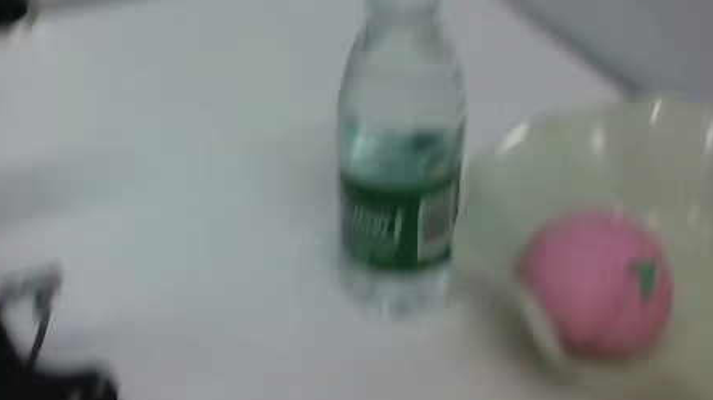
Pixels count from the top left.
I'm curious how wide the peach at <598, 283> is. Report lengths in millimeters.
61 millimeters

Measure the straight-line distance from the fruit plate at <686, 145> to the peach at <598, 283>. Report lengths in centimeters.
13.8 centimeters

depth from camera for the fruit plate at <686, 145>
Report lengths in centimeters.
52.8 centimeters

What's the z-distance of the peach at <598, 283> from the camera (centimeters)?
43.3 centimeters

